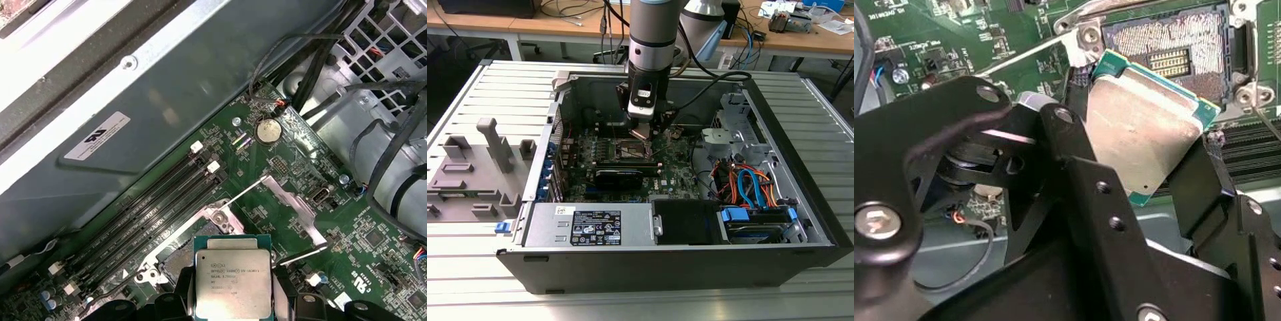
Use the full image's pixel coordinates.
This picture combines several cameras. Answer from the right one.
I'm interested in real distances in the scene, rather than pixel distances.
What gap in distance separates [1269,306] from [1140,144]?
7.9cm

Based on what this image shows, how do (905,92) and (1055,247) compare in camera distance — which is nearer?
(1055,247)

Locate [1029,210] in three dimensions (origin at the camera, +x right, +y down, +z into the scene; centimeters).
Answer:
(-1.0, 1.3, 11.3)

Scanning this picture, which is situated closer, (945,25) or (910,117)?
(910,117)

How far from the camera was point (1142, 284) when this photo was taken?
69mm

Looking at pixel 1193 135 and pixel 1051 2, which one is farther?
pixel 1051 2

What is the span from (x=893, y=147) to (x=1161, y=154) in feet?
0.310

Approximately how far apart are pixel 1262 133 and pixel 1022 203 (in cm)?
15.9

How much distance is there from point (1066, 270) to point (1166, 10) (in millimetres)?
148

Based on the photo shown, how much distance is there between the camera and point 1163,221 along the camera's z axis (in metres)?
0.245

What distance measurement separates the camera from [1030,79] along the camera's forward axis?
0.701 ft

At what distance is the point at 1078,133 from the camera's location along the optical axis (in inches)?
4.47

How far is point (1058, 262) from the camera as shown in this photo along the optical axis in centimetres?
7.7

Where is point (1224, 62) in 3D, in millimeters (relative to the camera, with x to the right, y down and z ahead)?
(77, -48, 197)

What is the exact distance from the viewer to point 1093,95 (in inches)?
5.51

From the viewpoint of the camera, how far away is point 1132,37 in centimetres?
19.3

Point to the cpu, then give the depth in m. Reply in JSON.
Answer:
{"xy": [1142, 127], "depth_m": 0.143}

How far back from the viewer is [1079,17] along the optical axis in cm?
19.0
